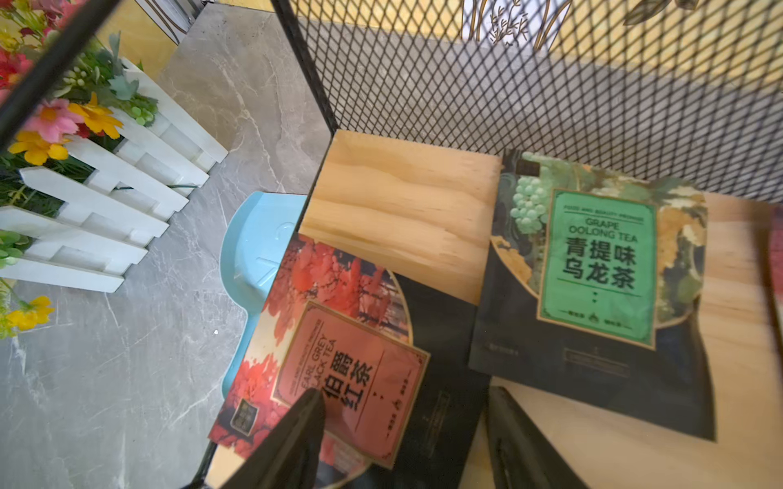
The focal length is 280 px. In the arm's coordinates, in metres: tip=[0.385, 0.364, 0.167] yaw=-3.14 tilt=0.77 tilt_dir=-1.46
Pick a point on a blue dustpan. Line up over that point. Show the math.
Blue dustpan: at (259, 231)
Going straight down, the gripper lands at: (401, 402)
Offset right in the image ≈ -0.175 m
Offset up in the image ≈ 0.122 m
Image right, in the arm's axes = (cos(yaw), sin(yaw)) = (cos(-3.14), sin(-3.14)) = (-1.000, -0.002)
Image up, in the arm's axes = (-sin(yaw), cos(yaw)) = (0.002, -1.000)
Move = offset right × image right + offset up × image up = -0.175 × (-1.000, -0.002) + 0.122 × (0.002, -1.000) = (0.175, -0.122) m
Target = tip + move = (0.385, 0.364) + (0.175, -0.122) = (0.560, 0.242) m
Length of the move = √(0.175² + (-0.122)²) = 0.213 m
Lined up before moving (within 0.02 m)? 0.213 ≥ 0.02, so no
